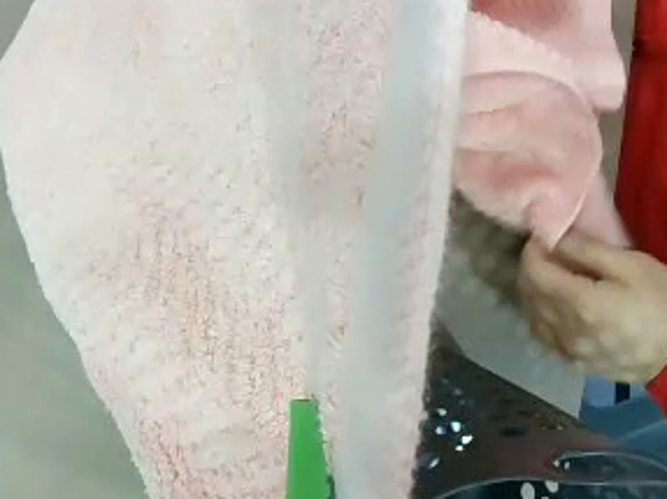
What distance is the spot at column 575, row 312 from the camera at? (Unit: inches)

19.8 in

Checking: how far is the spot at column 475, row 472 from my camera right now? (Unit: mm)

354 mm

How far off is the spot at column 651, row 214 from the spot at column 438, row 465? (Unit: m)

0.303 m

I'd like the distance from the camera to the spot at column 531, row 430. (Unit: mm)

392 mm

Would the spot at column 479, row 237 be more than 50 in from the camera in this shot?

no

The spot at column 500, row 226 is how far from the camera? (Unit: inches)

22.1 in

